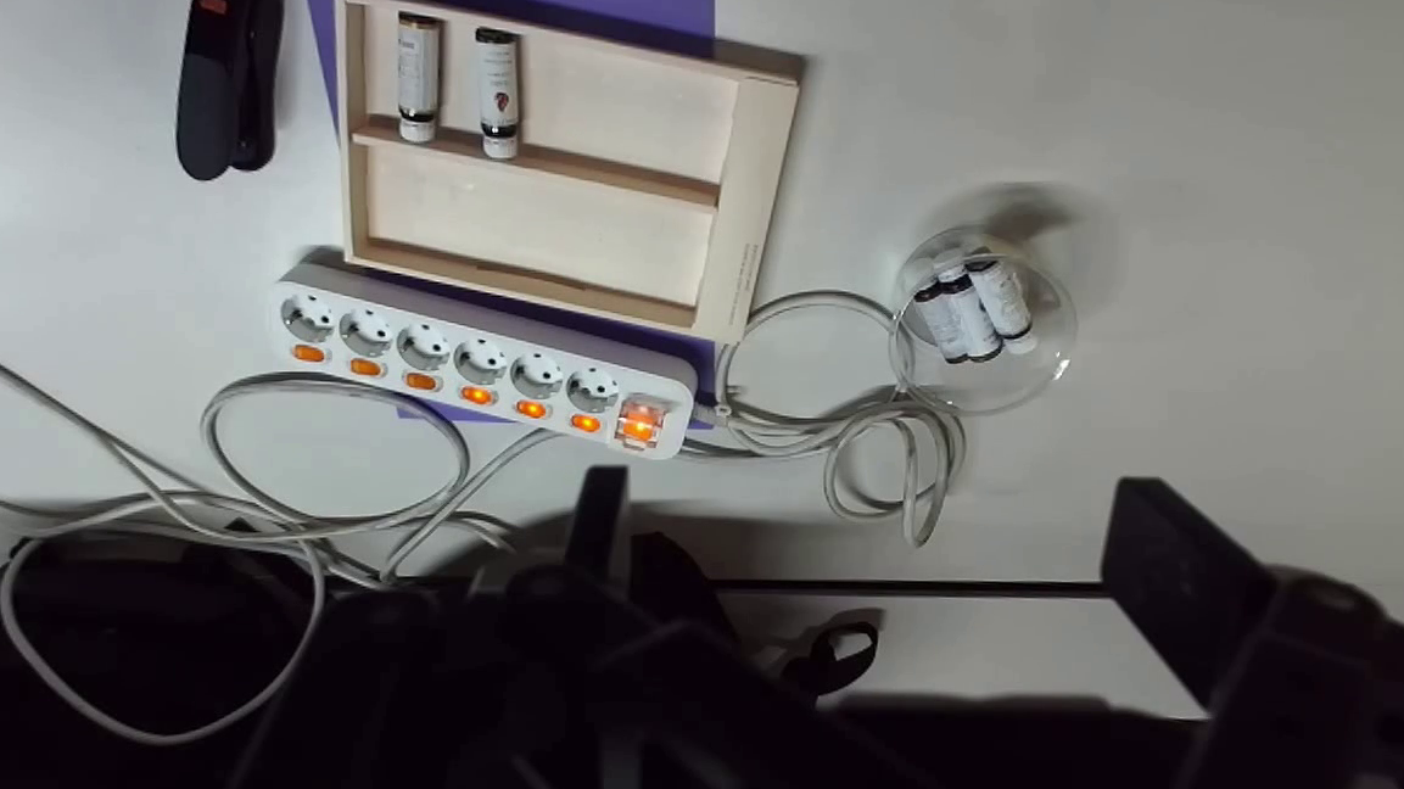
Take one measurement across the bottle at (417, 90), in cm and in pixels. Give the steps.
Physical size ≈ 8.0 cm
Edges: (416, 141), (419, 16)
Apparent size = √((419 − 416)² + (141 − 16)²) = 125 px
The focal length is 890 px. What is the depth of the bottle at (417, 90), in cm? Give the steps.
Depth = focal length × physical size / apparent size = 890 × 8.0 / 125 = 57.0 cm
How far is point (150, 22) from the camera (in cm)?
59.8
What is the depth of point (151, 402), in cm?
76.2
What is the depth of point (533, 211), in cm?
64.6
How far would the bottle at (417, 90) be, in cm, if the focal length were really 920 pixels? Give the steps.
Depth = focal length × physical size / apparent size = 920 × 8.0 / 125 = 58.9 cm
